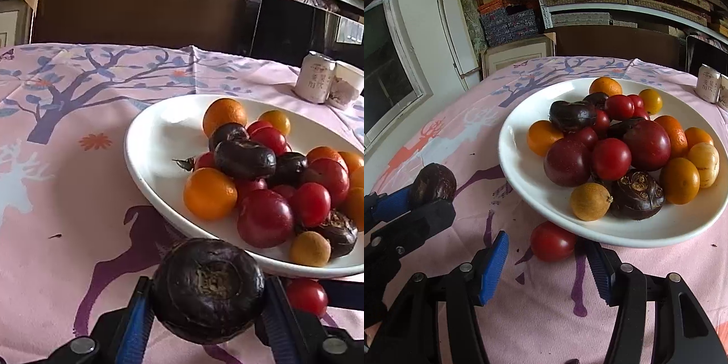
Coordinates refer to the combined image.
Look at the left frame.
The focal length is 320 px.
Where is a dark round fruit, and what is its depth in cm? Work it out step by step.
Location: (208, 297)
Edges: (160, 265), (255, 319)
Span in pixels = √((255 - 160)² + (319 - 265)²) = 109 px
Real span ≈ 3.9 cm
Depth = focal length · real span / span in pixels = 320 · 3.9 / 109 = 11.4 cm
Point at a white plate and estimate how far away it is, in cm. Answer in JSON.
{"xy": [155, 136], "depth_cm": 28.1}
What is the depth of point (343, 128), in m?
0.479
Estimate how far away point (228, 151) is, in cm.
21.4
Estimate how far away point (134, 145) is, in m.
0.242
